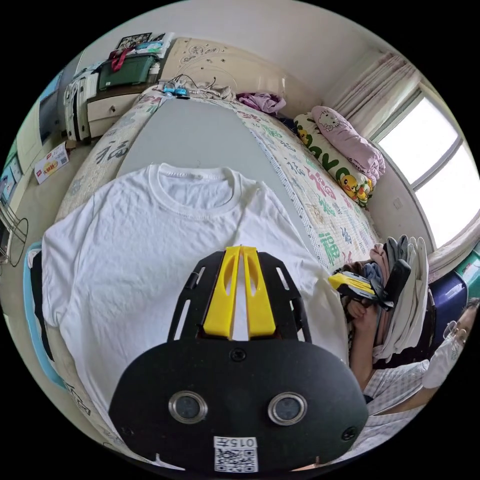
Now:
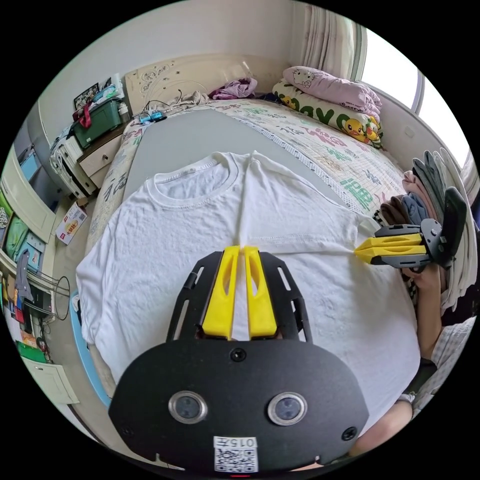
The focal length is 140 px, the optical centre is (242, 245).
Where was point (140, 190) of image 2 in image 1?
[140, 174]
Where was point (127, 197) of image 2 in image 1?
[124, 174]
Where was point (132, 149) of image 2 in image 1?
[144, 117]
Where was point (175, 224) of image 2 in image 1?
[169, 229]
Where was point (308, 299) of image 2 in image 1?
hidden
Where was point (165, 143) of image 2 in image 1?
[179, 128]
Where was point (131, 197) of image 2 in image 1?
[128, 177]
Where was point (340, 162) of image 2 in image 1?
[324, 215]
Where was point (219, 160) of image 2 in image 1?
[227, 176]
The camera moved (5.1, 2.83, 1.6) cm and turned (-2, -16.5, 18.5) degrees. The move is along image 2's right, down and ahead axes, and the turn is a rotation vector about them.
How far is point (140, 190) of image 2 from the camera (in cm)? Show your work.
Match in image 1: (140, 174)
Lens distortion: too large to triangulate
Estimated depth ≈ 23.5 cm
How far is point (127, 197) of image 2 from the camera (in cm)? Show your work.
Match in image 1: (124, 174)
Lens distortion: too large to triangulate
Estimated depth ≈ 24.0 cm
